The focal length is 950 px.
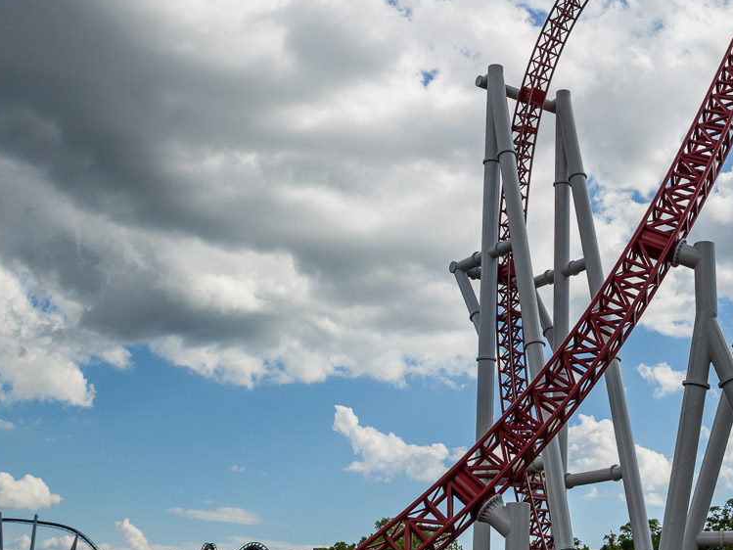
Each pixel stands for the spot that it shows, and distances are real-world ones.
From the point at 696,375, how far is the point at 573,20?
11.4m

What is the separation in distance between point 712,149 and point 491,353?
6009 millimetres

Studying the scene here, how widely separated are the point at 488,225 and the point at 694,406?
7.46m

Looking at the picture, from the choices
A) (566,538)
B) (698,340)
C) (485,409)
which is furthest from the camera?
(485,409)

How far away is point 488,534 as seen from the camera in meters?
16.8

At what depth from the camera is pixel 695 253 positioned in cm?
1220

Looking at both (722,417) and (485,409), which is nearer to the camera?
(722,417)

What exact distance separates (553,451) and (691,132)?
540cm

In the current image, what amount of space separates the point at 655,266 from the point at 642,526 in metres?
4.59

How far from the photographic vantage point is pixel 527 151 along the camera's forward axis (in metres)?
20.0

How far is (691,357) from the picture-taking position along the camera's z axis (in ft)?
38.5

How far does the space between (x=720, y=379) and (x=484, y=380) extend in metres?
6.47

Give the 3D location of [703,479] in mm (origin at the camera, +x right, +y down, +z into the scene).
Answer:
(4358, 2647, 12006)

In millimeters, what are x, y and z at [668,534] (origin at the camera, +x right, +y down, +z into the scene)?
(3650, 3140, 11239)

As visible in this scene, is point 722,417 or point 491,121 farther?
point 491,121

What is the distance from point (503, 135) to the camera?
17.3 m

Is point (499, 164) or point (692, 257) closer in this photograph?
point (692, 257)

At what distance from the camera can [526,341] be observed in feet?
51.4

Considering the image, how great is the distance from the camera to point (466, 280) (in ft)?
65.3

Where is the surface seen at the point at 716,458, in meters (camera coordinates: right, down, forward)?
(4.62, 2.42, 12.20)

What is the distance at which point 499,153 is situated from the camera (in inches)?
678

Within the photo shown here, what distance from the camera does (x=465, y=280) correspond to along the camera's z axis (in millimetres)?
19914

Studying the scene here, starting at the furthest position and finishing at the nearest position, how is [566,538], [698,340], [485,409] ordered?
[485,409]
[566,538]
[698,340]
